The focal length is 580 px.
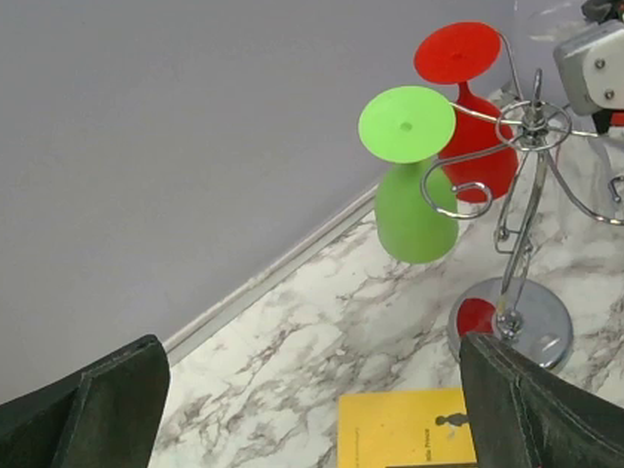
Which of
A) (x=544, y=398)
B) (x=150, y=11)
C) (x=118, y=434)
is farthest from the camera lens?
(x=150, y=11)

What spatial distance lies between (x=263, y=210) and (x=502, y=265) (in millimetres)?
324

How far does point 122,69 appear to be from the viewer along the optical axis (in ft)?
1.87

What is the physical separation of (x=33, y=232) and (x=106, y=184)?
85mm

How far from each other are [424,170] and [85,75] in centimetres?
32.0

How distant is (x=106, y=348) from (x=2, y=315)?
0.14m

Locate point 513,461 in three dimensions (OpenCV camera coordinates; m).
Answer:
(0.037, 0.042, 0.103)

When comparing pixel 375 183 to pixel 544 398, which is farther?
pixel 375 183

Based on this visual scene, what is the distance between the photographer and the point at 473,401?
0.13m

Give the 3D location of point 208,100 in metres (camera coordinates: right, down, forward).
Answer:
(-0.111, -0.143, 0.646)

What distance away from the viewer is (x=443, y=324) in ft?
2.35

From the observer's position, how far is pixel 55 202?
59.5 centimetres

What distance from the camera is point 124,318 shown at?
72.6 centimetres

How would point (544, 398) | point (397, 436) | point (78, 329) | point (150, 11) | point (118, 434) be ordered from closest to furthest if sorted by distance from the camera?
point (544, 398) < point (118, 434) < point (150, 11) < point (397, 436) < point (78, 329)

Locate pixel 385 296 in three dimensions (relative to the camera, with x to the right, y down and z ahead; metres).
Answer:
(0.097, 0.083, 0.763)

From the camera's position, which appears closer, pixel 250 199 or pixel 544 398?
pixel 544 398

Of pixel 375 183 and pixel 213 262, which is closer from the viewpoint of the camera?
pixel 213 262

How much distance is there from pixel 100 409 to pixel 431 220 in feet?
1.44

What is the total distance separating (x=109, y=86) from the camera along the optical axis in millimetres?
571

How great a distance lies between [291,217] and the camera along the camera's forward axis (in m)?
0.82

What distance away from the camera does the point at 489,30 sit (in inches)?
19.93

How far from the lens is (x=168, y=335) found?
76.1 cm

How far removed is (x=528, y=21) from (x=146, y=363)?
2.802 ft
